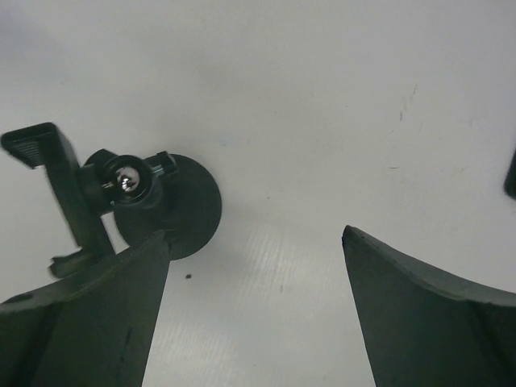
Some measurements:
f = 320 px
If the gripper were to line up with the stand located at column 133, row 189, would it shift left or right?
Answer:
left
Need depth of the stand located at column 133, row 189 from the camera. In m, please.
Answer:
0.166 m
